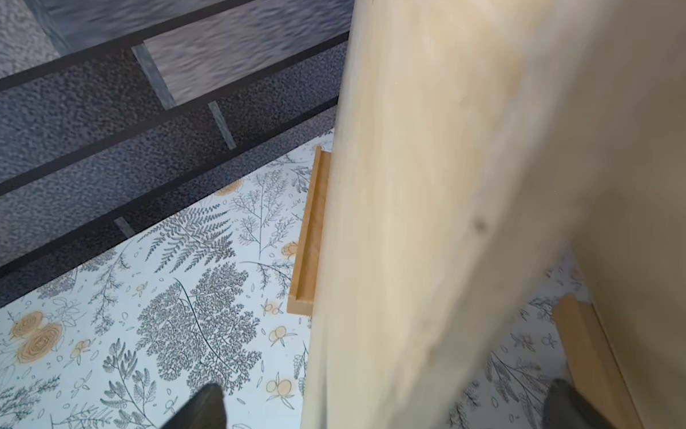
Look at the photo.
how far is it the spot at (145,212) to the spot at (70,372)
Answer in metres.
0.229

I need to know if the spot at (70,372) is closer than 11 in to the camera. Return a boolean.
false

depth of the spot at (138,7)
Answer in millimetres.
448

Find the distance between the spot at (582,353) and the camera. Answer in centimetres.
21.1

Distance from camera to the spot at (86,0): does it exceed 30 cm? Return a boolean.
true

